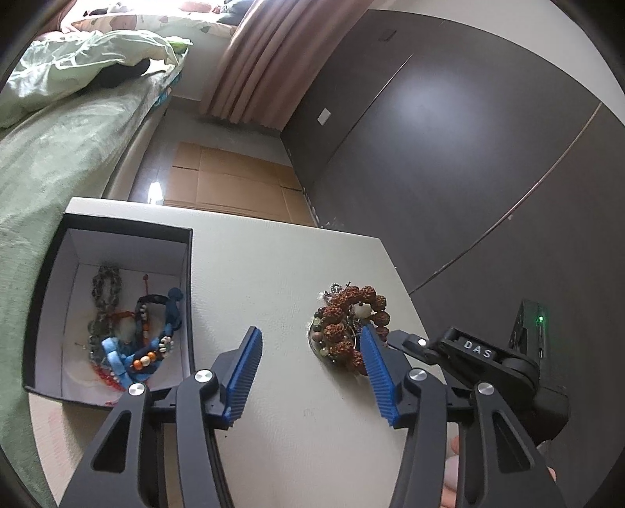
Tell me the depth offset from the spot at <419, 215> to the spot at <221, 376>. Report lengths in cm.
Around -60.8 centimetres, I think.
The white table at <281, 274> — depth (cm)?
24.3 centimetres.
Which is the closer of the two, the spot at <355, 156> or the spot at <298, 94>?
The spot at <355, 156> is in front.
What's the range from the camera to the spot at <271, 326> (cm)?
It's 20.2 centimetres away.
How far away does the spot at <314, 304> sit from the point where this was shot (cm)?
Its depth is about 24.3 centimetres.
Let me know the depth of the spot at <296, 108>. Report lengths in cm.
About 136.8 centimetres from the camera.
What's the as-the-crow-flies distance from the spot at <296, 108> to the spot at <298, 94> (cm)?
~13.7 centimetres
